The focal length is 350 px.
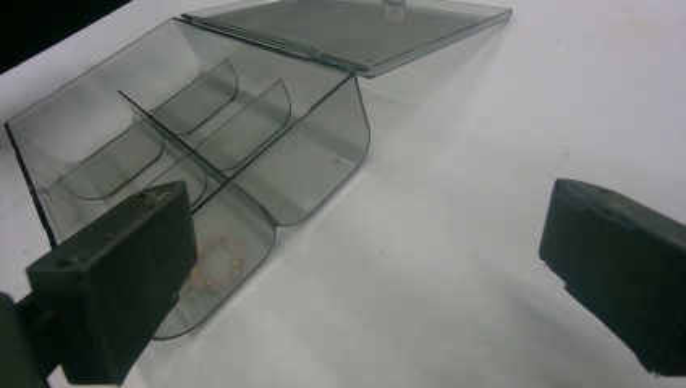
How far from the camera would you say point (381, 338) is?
4.61 inches

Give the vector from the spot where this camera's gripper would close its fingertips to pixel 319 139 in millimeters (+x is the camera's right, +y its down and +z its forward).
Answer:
(-18, -30, 28)

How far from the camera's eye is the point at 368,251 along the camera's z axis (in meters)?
0.138

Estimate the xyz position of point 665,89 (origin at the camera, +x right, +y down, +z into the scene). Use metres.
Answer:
(0.136, -0.044, 0.147)

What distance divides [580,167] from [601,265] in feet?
0.266

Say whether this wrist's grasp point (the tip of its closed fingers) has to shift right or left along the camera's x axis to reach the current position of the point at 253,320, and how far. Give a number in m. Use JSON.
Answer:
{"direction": "left", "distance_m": 0.043}

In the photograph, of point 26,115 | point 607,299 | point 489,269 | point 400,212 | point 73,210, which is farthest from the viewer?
point 26,115

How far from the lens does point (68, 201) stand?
6.97 inches

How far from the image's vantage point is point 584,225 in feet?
0.238

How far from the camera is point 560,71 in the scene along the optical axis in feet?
0.557

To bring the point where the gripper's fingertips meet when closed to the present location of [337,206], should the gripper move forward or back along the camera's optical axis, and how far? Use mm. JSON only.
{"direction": "forward", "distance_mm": 44}

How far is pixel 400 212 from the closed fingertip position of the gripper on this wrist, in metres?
0.036

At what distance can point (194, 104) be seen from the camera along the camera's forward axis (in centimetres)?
24.7

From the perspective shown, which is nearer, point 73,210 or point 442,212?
point 442,212

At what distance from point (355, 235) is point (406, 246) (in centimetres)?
2.2

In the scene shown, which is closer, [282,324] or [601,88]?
[282,324]

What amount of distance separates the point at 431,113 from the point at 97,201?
193 millimetres

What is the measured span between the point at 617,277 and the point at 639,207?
0.014 meters

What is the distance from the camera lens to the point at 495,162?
0.484 ft

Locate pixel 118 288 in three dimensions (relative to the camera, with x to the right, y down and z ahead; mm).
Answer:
(-36, 15, 56)

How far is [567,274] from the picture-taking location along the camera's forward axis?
3.10 inches

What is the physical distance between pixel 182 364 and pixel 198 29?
7.64 inches

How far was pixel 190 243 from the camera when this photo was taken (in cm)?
7.7

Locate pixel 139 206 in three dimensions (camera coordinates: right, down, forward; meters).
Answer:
(-0.039, 0.002, 0.067)

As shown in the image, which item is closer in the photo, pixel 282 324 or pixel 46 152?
pixel 282 324

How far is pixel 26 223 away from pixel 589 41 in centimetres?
33.8

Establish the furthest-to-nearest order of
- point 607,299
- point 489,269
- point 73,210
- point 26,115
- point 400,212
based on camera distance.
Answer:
point 26,115 > point 73,210 > point 400,212 > point 489,269 > point 607,299
